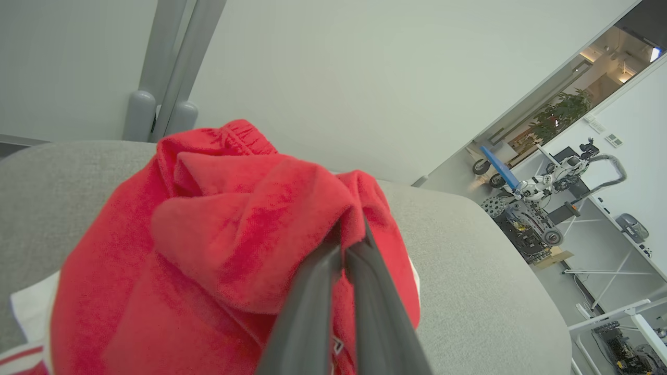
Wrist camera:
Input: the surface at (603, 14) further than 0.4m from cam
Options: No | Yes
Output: Yes
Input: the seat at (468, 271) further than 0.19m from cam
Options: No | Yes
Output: Yes
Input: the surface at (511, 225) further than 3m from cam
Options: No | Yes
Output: No
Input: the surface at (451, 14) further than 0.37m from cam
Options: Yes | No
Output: Yes
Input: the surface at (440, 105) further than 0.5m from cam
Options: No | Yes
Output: Yes
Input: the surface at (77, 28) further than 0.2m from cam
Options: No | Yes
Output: Yes
